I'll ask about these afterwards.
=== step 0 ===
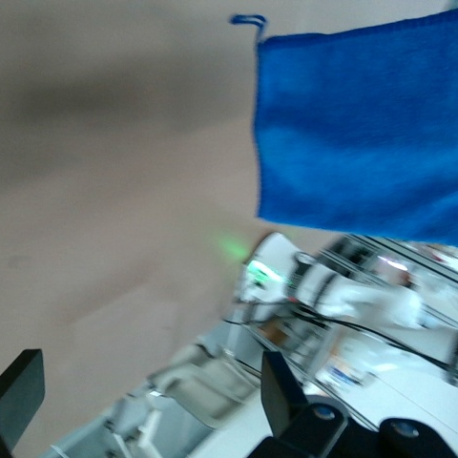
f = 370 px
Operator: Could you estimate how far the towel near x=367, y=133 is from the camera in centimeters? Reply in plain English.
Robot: It's roughly 31.4 centimetres from the lens.
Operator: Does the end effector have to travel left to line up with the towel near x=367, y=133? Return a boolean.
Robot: False
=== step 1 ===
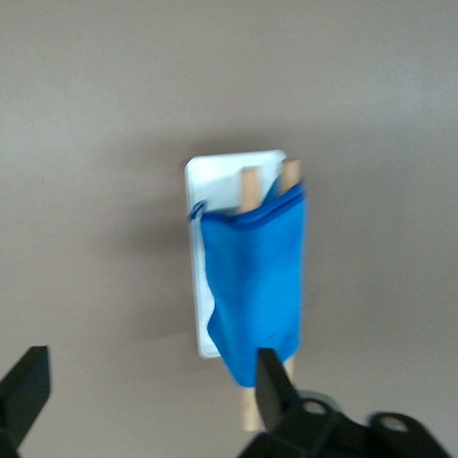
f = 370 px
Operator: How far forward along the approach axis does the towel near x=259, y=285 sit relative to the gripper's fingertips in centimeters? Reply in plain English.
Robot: Looks like 13.5 centimetres.
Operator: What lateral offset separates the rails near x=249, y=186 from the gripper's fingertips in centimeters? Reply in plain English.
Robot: About 6.5 centimetres right.
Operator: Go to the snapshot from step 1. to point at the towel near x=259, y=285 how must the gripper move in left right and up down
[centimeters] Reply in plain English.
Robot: Correction is 7.7 centimetres right and 0.8 centimetres up.
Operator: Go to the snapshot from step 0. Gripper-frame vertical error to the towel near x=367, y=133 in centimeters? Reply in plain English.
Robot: 13.4 centimetres up in the wrist view.
